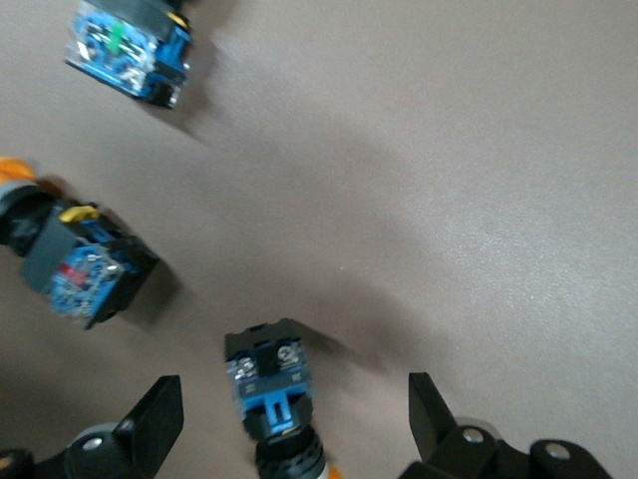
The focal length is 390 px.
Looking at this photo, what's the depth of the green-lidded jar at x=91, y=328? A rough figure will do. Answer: The camera can't see the green-lidded jar from here.
Distance of the spot at x=529, y=164 from the lens? A rough figure will do. Answer: 16 cm from the camera.
At which pixel can you see a black-bodied button, and how far away, in cm? Answer: x=270, y=384, 14 cm
